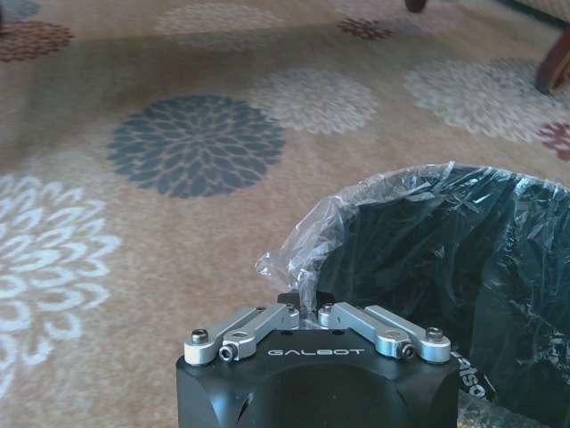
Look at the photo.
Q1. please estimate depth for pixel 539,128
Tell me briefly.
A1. Pixel 539,128 has a depth from the camera of 0.905m.

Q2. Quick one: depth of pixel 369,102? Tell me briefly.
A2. The range from the camera to pixel 369,102 is 0.930m.

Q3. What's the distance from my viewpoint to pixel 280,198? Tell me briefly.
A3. The distance between the lens and pixel 280,198 is 0.667m.

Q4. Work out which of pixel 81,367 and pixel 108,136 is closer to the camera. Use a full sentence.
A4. Weighing pixel 81,367 against pixel 108,136 for camera distance, the nearer is pixel 81,367.

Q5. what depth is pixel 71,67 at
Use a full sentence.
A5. From where the picture was taken, pixel 71,67 is about 0.942m away.

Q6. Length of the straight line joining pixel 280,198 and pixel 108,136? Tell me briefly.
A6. As the crow flies, pixel 280,198 to pixel 108,136 is 0.407m.

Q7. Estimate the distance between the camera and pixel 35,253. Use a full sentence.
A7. The distance between the camera and pixel 35,253 comes out to 0.545m.

